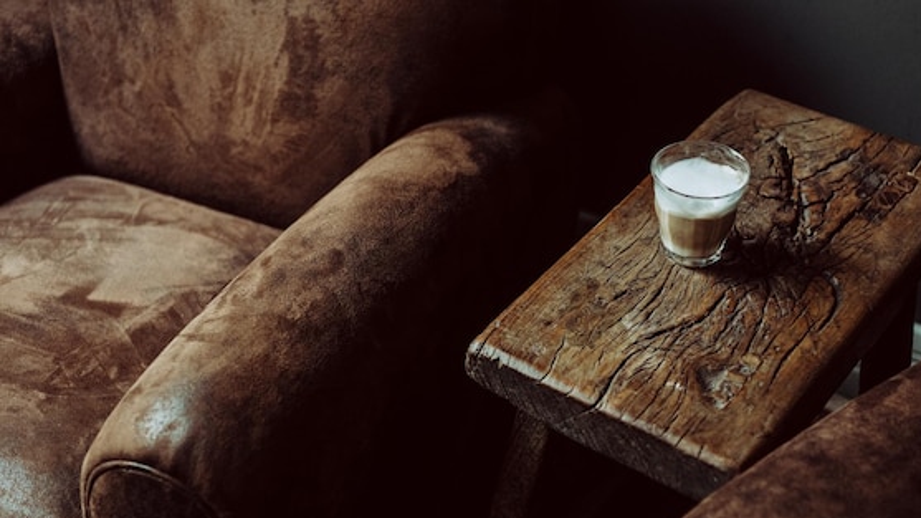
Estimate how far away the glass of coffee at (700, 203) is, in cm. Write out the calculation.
Opposite edges: (700, 139), (700, 267)
Physical span ≈ 13.9 cm
Apparent span = 267 − 139 = 128 px
Focal length ≈ 1090 px
Depth = focal length × physical span ÷ apparent span = 1090 × 13.9 ÷ 128 = 118.4 cm
